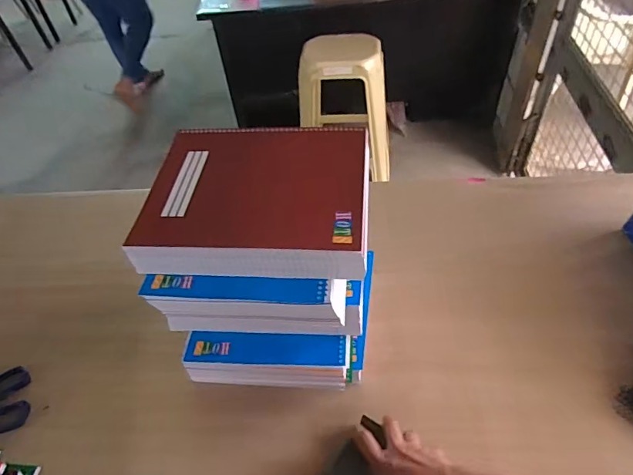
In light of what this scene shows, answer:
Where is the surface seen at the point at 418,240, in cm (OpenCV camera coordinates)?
(20.2, 0.5, 86.4)

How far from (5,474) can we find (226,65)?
2.542 meters

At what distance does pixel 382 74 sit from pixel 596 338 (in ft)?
5.625

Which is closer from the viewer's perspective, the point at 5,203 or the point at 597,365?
the point at 597,365

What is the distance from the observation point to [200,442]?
2.271 feet

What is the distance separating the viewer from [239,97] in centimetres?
272.9

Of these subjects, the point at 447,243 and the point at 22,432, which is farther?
the point at 447,243

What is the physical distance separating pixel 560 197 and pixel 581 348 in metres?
0.345

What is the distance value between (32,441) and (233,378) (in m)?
0.327

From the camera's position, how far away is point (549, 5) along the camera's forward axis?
190.6 cm

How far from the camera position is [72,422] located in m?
0.654

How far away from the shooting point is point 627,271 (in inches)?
30.56

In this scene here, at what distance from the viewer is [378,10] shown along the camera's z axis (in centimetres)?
256.4

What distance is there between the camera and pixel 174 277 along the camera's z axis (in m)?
0.498

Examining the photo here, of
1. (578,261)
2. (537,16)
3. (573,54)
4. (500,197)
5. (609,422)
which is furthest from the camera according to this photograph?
(537,16)

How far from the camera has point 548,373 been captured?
0.672 meters

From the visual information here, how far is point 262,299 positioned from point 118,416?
37.7 cm

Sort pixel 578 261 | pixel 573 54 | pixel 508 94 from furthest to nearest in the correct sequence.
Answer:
pixel 508 94 → pixel 573 54 → pixel 578 261

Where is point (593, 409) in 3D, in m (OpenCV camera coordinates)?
(0.385, 0.240, 0.605)

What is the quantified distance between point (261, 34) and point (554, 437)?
254.8 cm

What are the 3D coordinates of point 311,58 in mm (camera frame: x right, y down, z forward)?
(-23, -893, 2167)

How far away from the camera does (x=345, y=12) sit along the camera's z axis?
2585 mm
